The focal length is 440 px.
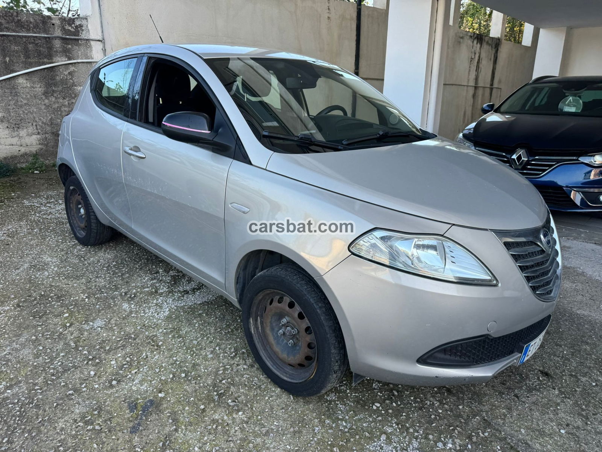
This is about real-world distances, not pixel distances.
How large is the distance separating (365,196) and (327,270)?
0.36 meters

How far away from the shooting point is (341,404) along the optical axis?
7.28 ft

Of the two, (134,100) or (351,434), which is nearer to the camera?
(351,434)

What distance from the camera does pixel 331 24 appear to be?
813 centimetres

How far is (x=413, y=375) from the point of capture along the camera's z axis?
6.06 feet

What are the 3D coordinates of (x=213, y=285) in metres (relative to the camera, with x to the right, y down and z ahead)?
(-0.51, 0.35, 2.55)

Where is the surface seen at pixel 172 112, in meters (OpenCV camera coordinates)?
(-0.84, -0.74, 2.85)

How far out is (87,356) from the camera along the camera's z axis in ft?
8.36

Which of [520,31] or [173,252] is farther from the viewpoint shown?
[520,31]

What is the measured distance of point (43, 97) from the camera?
621 centimetres

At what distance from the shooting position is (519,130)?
5.02 metres

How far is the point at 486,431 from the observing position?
2.06 metres

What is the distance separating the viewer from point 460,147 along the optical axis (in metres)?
2.84

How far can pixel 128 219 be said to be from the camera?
10.4 ft

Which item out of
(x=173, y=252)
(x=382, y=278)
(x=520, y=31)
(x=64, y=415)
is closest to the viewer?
(x=382, y=278)

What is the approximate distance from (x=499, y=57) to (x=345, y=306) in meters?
12.2

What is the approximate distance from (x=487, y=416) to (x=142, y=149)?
2.49m

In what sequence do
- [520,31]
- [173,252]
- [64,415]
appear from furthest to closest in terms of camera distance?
[520,31] → [173,252] → [64,415]

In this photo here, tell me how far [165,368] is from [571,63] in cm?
1208

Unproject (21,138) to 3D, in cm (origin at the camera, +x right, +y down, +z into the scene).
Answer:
(-399, -125, 623)

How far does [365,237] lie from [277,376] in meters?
0.94

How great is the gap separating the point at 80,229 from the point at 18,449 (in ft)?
7.92

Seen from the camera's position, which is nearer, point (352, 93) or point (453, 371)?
point (453, 371)
